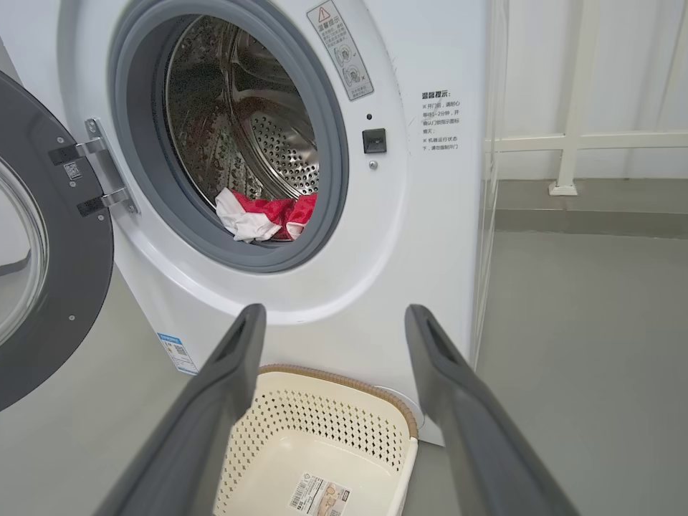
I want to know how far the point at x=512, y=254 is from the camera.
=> 104.2 centimeters from the camera.
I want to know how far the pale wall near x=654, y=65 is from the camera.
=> 99.6 centimeters from the camera.
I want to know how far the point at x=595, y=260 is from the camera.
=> 95.4 centimeters from the camera.
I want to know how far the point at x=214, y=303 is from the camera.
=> 56.7 centimeters from the camera.
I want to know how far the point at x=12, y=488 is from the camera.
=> 56.7 centimeters from the camera.
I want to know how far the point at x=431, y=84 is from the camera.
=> 29.6 centimeters from the camera.
